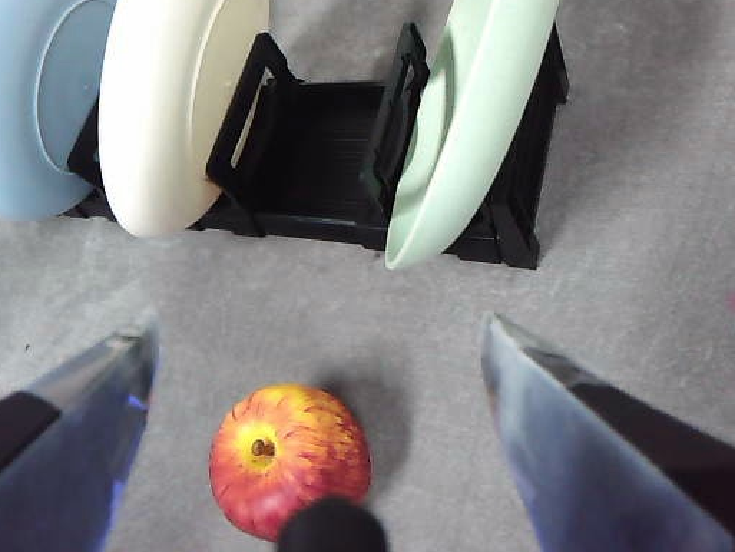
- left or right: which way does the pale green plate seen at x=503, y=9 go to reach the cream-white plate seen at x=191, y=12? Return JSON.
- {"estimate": "left"}
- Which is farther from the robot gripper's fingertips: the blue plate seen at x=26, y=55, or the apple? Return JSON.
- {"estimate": "blue plate"}
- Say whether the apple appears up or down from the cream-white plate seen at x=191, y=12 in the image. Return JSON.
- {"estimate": "down"}
